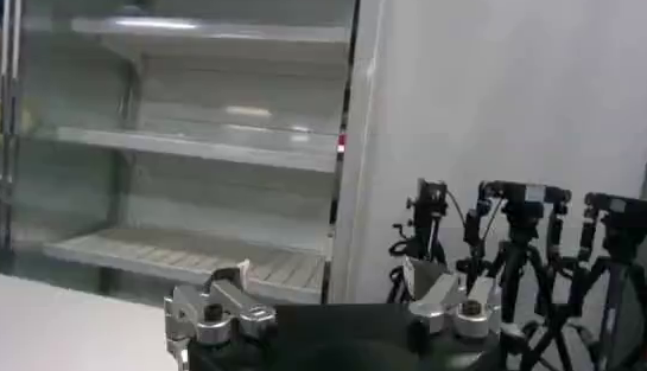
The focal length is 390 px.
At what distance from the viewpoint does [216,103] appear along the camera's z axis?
1.514 meters

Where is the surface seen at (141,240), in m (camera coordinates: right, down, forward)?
(-0.649, 0.195, 1.393)

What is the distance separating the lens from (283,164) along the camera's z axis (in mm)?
1062

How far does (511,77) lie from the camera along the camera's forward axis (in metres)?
1.484

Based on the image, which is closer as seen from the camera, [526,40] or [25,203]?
[25,203]

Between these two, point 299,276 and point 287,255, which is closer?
point 299,276

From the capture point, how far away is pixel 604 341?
39.68 inches

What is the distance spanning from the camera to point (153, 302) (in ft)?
5.029

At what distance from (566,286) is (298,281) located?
0.885 meters

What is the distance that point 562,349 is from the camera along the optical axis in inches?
44.58

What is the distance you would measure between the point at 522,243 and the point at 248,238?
932 millimetres

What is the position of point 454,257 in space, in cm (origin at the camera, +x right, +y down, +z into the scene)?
(50.0, 27.7, 150.7)

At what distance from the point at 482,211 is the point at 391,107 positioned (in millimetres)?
613

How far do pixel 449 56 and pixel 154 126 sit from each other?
1183mm

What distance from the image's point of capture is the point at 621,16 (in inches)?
55.50

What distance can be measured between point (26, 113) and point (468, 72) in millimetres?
1483

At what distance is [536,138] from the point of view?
4.875ft

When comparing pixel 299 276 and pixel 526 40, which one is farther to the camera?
pixel 526 40

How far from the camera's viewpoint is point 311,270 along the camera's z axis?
49.38 inches

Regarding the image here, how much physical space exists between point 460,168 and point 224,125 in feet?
3.024

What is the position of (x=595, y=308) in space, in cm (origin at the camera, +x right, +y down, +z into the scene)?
(92.2, 41.8, 132.5)
